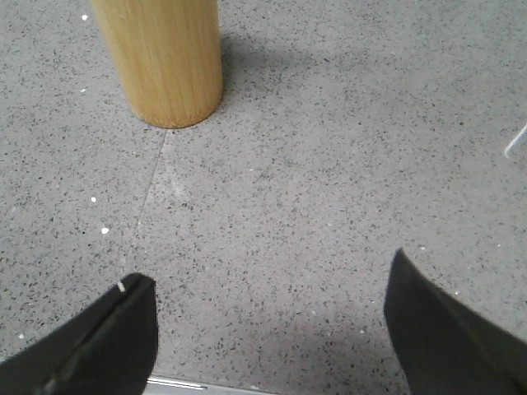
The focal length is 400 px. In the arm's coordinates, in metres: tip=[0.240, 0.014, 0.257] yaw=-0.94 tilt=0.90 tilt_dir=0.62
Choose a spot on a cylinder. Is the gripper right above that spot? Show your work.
Cylinder: at (161, 41)
Going straight down, the gripper lands at: (271, 369)
Error right in the image ≈ -0.063 m
Error up in the image ≈ 0.177 m
Image right, in the arm's axes = (cos(yaw), sin(yaw)) = (cos(-0.94), sin(-0.94)) = (0.590, -0.808)
Image up, in the arm's axes = (-sin(yaw), cos(yaw)) = (0.808, 0.590)
Move = error right × image right + error up × image up = -0.063 × (0.590, -0.808) + 0.177 × (0.808, 0.590) = (0.106, 0.155) m
Goal = tip + move = (0.240, 0.014) + (0.106, 0.155) = (0.346, 0.169) m
Length of the move = √(0.106² + 0.155²) = 0.188 m
Lined up (within 0.02 m)? 0.188 ≥ 0.02, so no
